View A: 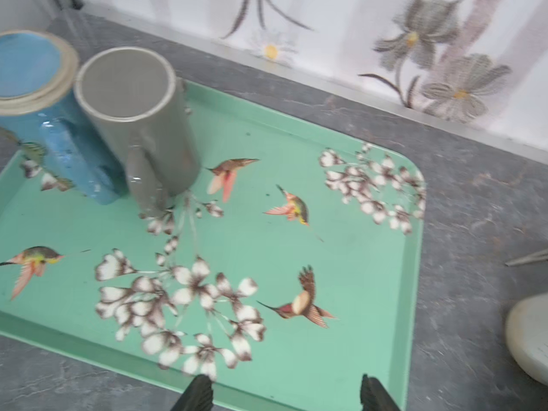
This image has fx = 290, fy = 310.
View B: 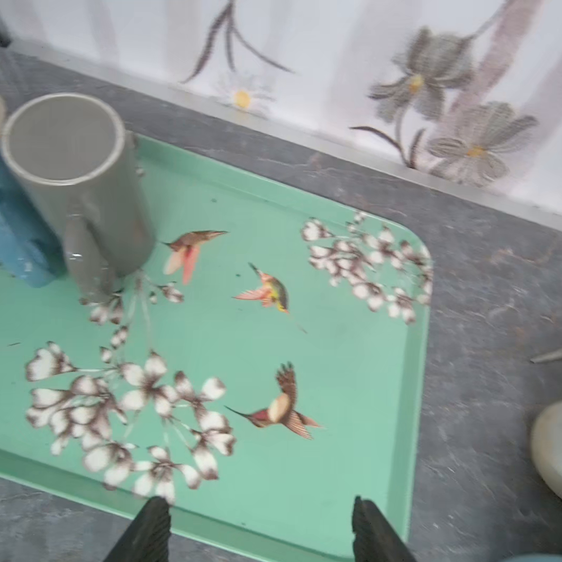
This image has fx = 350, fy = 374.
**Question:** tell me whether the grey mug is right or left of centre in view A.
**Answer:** Left

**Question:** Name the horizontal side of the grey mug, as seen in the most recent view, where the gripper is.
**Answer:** Right

